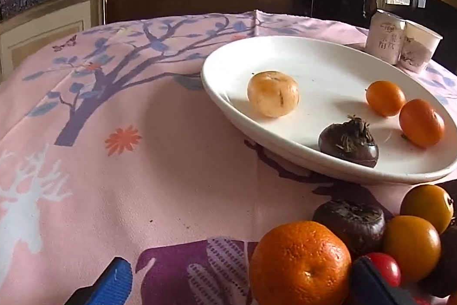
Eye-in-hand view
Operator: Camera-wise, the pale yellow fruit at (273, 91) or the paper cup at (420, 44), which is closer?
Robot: the pale yellow fruit
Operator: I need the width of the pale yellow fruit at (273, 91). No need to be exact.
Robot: about 4 centimetres
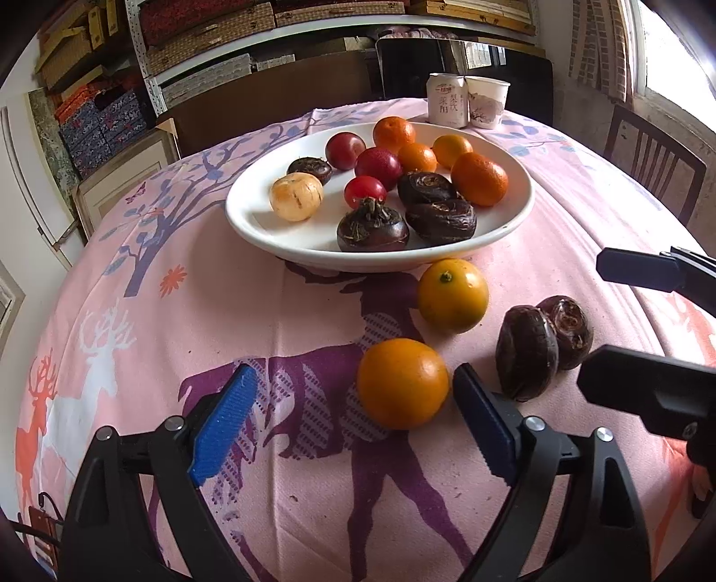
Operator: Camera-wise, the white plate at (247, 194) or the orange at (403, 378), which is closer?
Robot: the orange
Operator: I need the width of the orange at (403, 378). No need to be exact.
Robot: about 4 centimetres
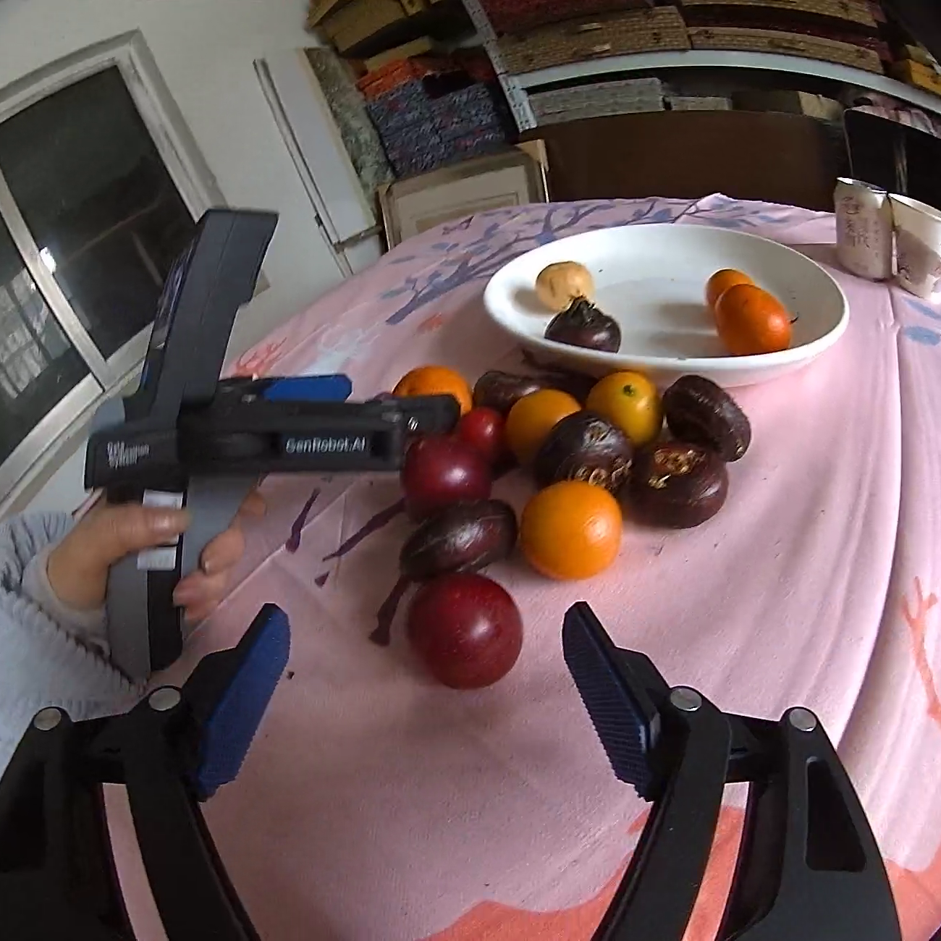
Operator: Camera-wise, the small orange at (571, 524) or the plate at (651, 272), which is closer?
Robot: the small orange
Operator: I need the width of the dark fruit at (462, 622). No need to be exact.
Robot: about 4 centimetres
